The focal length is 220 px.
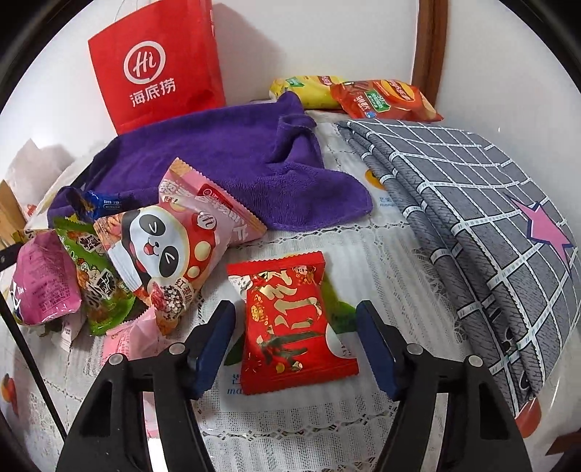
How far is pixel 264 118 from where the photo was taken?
0.267 metres

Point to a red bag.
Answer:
[156,65]

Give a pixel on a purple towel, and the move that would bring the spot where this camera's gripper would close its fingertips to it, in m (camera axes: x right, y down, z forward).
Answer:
(232,160), offset (-0.067, -0.129, 0.091)

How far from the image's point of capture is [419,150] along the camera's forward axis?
182 millimetres

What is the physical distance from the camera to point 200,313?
0.119 metres

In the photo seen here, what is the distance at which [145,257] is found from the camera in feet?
0.320

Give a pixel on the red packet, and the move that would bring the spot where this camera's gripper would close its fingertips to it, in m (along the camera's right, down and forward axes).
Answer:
[290, 319], offset (-0.003, -0.004, -0.033)

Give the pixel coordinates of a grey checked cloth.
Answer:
[490,217]

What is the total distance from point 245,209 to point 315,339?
0.093 m

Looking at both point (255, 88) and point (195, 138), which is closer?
point (195, 138)

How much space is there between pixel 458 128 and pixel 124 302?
61.7cm

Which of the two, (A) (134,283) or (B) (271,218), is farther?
(B) (271,218)

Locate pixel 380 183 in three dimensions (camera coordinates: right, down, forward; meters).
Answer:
(0.078, -0.058, 0.189)

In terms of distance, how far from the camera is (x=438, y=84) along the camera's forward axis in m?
0.347

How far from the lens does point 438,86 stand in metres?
0.352

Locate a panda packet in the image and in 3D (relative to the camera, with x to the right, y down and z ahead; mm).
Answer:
(167, 254), at (-65, 4, 101)

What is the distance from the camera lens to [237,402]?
0.283ft

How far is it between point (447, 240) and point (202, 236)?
0.154 m

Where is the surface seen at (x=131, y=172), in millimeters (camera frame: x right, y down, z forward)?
(-219, -100, 231)

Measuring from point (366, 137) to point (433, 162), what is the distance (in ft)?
0.234

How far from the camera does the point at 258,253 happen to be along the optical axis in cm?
14.5

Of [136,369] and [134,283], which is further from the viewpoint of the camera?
[134,283]
